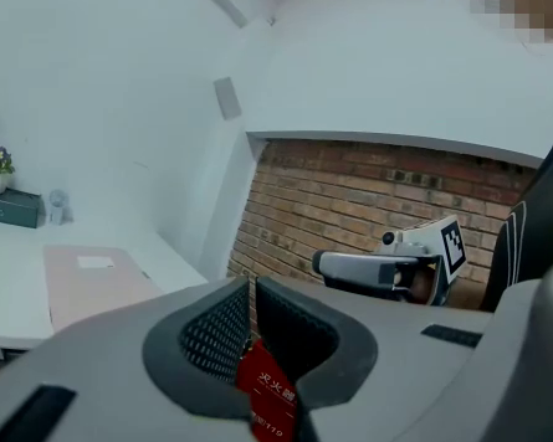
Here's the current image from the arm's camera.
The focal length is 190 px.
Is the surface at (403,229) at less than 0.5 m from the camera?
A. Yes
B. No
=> B
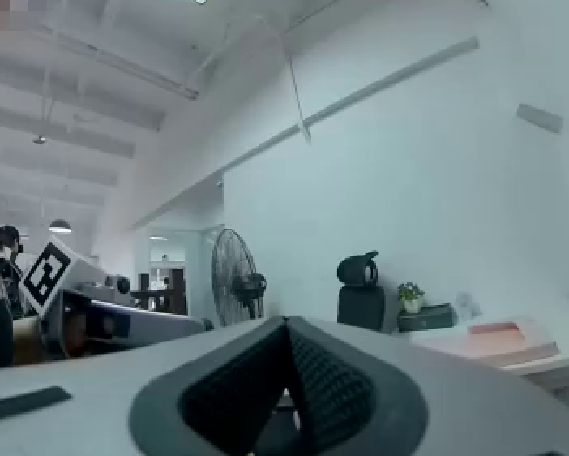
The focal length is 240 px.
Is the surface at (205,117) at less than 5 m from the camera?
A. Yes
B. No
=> A
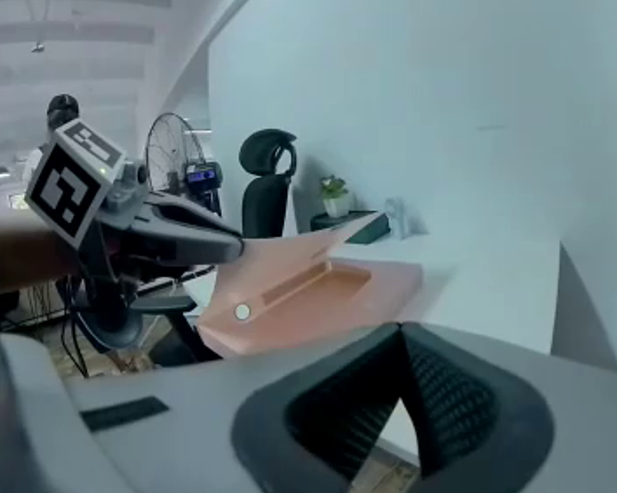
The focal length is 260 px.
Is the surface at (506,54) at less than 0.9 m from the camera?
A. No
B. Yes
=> B
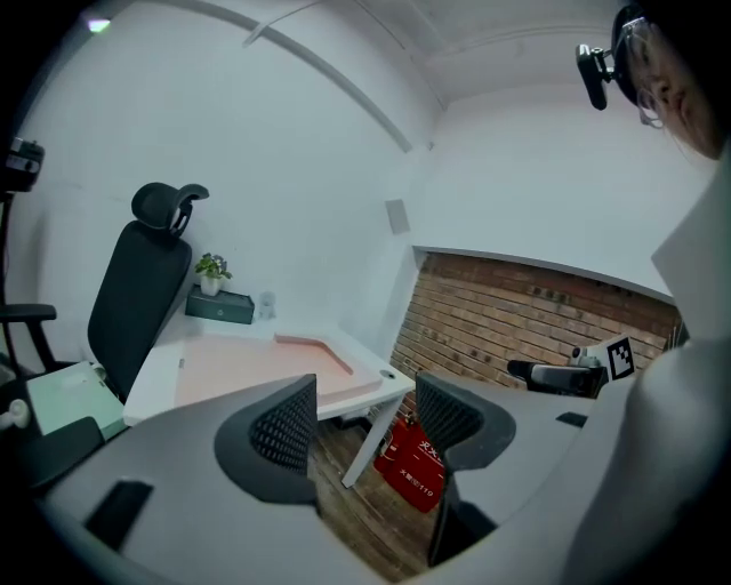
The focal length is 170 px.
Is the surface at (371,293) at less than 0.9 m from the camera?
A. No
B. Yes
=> A
